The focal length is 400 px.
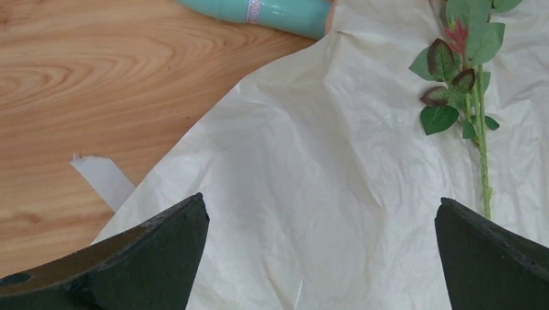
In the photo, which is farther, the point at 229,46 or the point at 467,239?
the point at 229,46

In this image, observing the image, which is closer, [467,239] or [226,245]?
[467,239]

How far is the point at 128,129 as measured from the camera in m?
0.347

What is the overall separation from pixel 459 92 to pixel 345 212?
0.483ft

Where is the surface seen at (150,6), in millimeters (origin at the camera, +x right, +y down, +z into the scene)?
(-105, -127, 356)

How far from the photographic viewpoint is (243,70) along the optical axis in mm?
351

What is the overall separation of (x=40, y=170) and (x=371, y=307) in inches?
11.59

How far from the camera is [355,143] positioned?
33.0cm

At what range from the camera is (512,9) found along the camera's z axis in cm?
34.9

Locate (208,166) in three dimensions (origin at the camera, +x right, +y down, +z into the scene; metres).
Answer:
(-0.048, 0.008, 0.307)

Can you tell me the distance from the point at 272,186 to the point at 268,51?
0.403 feet

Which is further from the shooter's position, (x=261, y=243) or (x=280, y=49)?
(x=280, y=49)

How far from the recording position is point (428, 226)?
336mm

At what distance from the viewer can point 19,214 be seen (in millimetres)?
342

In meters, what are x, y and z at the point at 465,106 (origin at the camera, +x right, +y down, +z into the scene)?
(0.170, -0.044, 0.335)

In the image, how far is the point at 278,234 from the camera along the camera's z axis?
0.315 meters

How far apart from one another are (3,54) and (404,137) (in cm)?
34.0

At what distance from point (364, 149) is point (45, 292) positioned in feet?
0.944

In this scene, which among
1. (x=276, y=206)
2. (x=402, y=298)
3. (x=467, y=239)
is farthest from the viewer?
(x=402, y=298)

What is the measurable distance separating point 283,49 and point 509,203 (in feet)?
0.812

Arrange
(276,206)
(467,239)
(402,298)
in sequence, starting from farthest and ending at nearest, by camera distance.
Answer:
(402,298), (276,206), (467,239)

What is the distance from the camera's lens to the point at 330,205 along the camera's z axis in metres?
0.317

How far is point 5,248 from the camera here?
34.0cm
